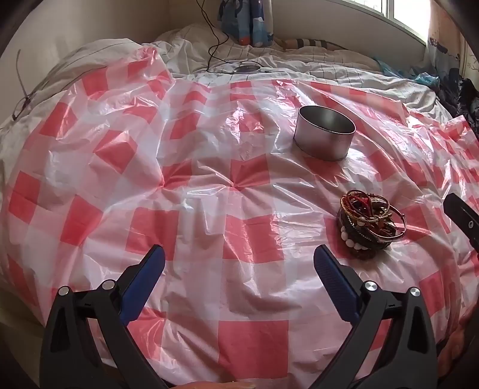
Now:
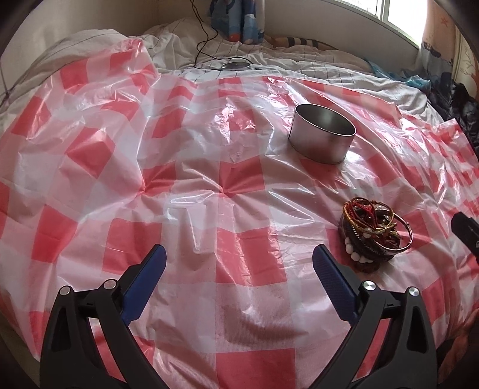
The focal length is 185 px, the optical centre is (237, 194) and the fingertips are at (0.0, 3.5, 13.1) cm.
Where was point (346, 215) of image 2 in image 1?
[341, 206]
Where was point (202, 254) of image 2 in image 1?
[212, 235]
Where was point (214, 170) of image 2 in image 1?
[226, 167]
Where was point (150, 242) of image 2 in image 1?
[168, 228]
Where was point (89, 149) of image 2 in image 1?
[115, 148]
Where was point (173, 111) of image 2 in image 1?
[189, 114]
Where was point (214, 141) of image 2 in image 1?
[225, 141]
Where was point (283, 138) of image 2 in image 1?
[288, 137]
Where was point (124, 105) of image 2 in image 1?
[144, 110]
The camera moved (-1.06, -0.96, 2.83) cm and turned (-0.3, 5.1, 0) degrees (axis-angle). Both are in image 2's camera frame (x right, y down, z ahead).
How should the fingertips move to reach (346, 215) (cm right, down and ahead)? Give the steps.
Same point in image 1: (341, 206)
Lens distortion: noticeable, but triangulation still works here
With the camera's turn undone = (341, 206) rotated by (0.3, -5.1, 0) degrees = (320, 205)
Shift in x = 320 - 346 = -26 px
Pixels from centre = 320 - 237 = 83 px
Depth = (focal length * move right - pixels from centre * move ahead) / shift = (185 * (-1.06) - 83 * 2.83) / (-26) = (-196.1 - 234.89) / (-26) = -430.99 / (-26) = 16.6 cm
Right of the camera: about 11.1 cm
Down from the camera: about 2.1 cm
Offset = (right, down, depth) - fingertips = (11.1, 2.1, 16.6) - (0.0, 3.5, 13.1) = (11.1, -1.4, 3.5) cm
Would closing now pinch that exact spot? no
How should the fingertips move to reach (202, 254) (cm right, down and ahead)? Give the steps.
Same point in image 1: (212, 235)
Lens distortion: too large to triangulate
Depth: about 14.2 cm
Right of the camera: about -2.9 cm
Down from the camera: about 4.8 cm
Offset = (right, down, depth) - fingertips = (-2.9, 4.8, 14.2) - (0.0, 3.5, 13.1) = (-2.9, 1.3, 1.1) cm
Would closing now pinch that exact spot? maybe
